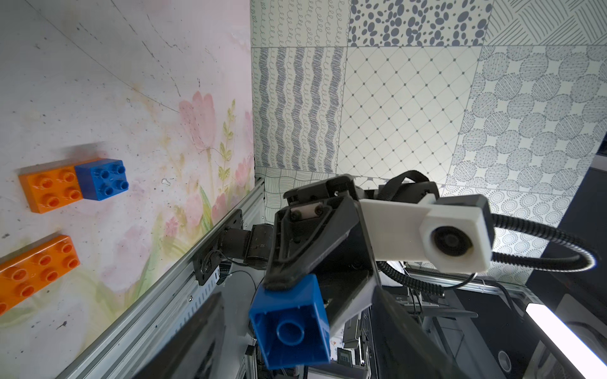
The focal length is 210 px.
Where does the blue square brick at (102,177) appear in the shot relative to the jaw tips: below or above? above
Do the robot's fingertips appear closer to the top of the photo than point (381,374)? yes
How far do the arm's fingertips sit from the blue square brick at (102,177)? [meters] 0.225
